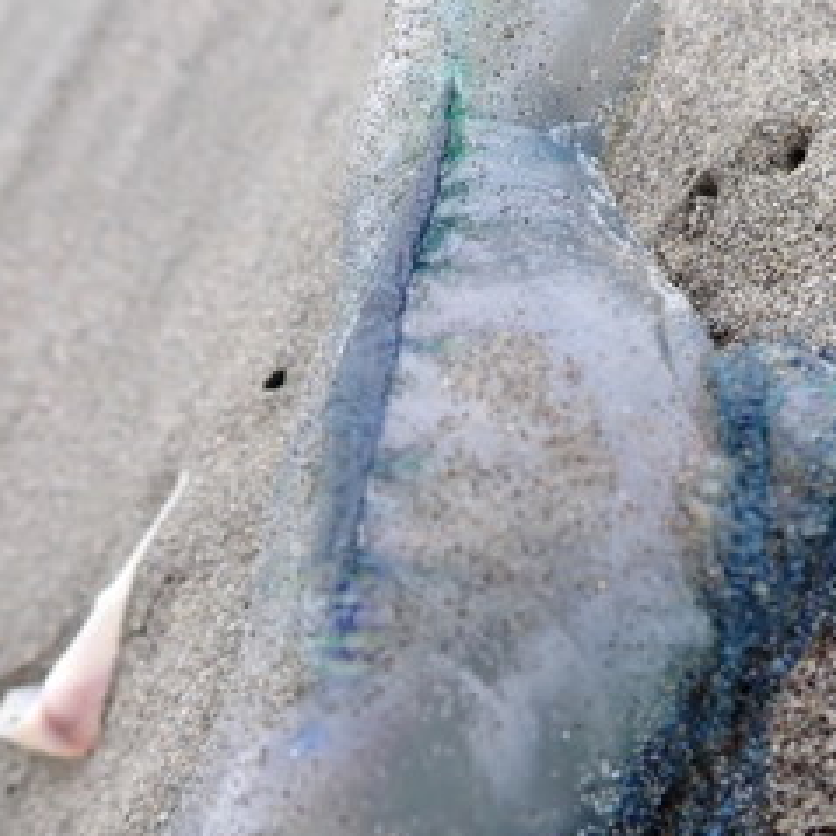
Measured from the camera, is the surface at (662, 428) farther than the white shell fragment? no
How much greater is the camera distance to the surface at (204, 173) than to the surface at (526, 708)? 132 mm
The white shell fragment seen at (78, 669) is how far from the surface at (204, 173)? 73 mm
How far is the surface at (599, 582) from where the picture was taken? 155 mm
